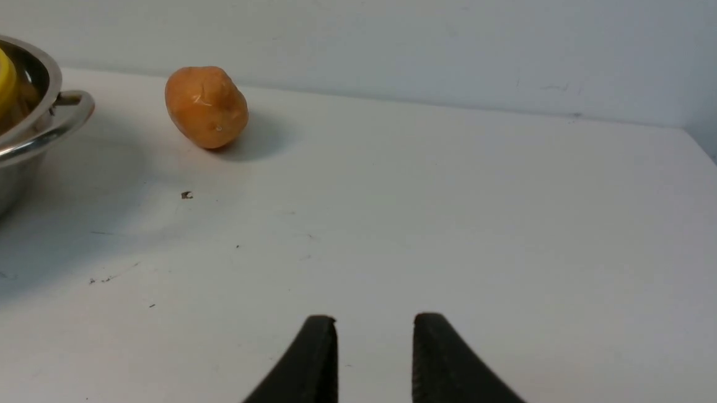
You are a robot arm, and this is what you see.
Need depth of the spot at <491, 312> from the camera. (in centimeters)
Around 34 cm

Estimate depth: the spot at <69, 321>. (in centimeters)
Around 31 cm

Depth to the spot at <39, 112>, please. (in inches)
Around 14 in

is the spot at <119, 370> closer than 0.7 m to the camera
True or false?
True

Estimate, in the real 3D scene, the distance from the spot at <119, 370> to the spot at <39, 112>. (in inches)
Around 7 in

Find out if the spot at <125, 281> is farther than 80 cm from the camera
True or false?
False

